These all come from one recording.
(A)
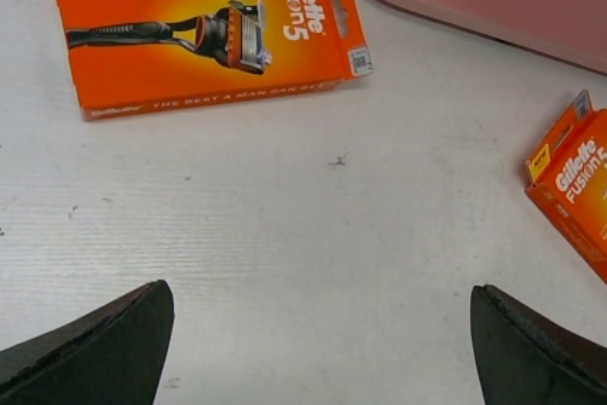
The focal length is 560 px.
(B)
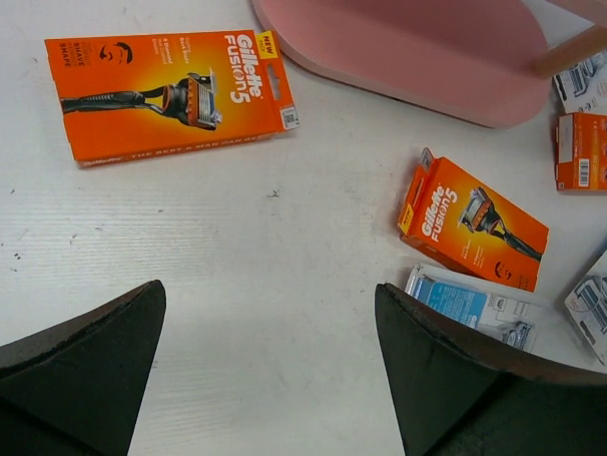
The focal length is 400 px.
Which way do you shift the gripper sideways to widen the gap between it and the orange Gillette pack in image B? right
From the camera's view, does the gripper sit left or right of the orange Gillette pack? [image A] left
